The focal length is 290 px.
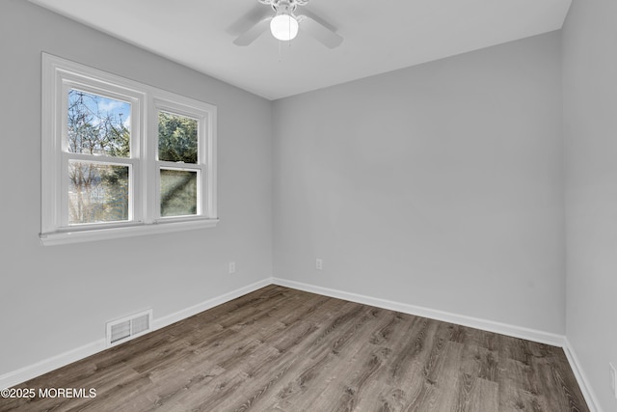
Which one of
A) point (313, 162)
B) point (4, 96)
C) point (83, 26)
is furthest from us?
point (313, 162)

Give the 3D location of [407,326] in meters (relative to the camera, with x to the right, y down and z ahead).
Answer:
(0.95, 1.16, 2.78)

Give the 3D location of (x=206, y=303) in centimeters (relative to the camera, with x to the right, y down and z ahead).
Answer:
(-113, 108, 321)

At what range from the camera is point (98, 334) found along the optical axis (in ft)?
7.68

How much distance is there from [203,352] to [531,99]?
136 inches

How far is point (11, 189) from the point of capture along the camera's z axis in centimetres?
193

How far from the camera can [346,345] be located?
8.01 feet

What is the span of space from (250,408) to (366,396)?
0.73 m

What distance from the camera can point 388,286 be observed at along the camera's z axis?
3.21m

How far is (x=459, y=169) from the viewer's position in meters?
2.78

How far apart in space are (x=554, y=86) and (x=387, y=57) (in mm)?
1411

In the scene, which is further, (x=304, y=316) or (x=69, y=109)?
(x=304, y=316)

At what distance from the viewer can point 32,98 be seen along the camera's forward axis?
2.01 meters

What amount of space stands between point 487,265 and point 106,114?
3646mm

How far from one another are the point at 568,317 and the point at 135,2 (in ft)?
13.1

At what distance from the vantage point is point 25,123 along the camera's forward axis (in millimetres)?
1980

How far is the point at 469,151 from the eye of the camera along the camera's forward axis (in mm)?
2723

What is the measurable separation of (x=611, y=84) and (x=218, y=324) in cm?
330

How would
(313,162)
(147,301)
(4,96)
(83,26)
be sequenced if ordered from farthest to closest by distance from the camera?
(313,162)
(147,301)
(83,26)
(4,96)

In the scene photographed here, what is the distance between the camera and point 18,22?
1.94 metres

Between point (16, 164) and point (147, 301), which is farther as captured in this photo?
point (147, 301)

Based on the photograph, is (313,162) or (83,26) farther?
(313,162)

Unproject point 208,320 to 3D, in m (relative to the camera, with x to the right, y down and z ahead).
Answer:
(-1.01, 1.17, 2.93)
